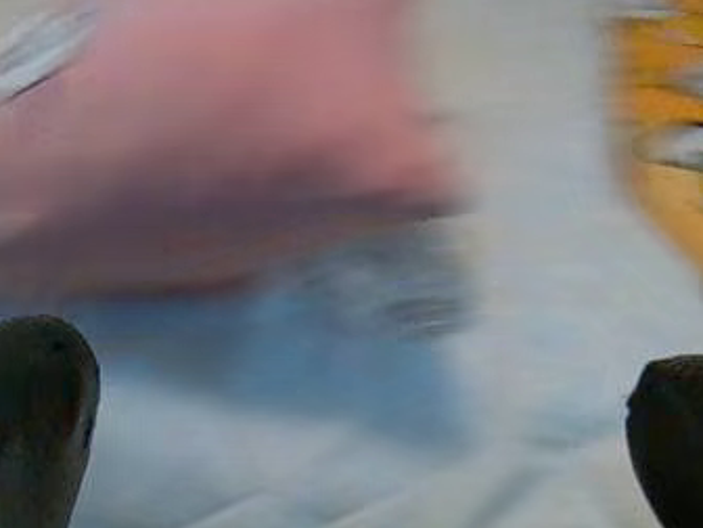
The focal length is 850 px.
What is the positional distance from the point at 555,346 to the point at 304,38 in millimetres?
194

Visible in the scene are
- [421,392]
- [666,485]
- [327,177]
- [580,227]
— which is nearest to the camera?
[666,485]

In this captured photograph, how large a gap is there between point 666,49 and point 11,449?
2.990ft

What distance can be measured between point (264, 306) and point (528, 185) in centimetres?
24.2

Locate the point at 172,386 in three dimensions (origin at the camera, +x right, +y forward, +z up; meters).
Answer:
(-0.084, 0.394, -0.058)

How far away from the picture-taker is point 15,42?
1.264 ft

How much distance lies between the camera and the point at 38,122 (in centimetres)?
34.7

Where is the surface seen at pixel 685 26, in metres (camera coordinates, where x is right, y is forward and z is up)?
(0.360, 0.965, 0.256)

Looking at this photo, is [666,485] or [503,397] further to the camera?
[503,397]

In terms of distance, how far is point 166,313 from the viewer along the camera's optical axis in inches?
16.70

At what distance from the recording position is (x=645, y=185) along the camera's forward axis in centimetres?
58.9

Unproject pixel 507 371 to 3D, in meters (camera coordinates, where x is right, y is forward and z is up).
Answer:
(0.073, 0.410, -0.052)

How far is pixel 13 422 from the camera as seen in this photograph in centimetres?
7.4

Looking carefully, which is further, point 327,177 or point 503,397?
point 503,397

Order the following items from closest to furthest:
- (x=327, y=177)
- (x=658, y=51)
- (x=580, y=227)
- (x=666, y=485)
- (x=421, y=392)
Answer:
(x=666, y=485), (x=327, y=177), (x=421, y=392), (x=580, y=227), (x=658, y=51)

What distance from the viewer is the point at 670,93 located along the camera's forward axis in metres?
0.755

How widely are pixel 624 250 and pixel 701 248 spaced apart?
1.64 inches

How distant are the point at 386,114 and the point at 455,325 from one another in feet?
0.461

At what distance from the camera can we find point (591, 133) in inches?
27.33

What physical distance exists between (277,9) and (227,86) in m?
0.049

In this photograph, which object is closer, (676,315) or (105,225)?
(105,225)

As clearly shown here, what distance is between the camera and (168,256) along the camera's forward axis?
354 millimetres

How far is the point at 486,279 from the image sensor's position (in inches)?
18.74
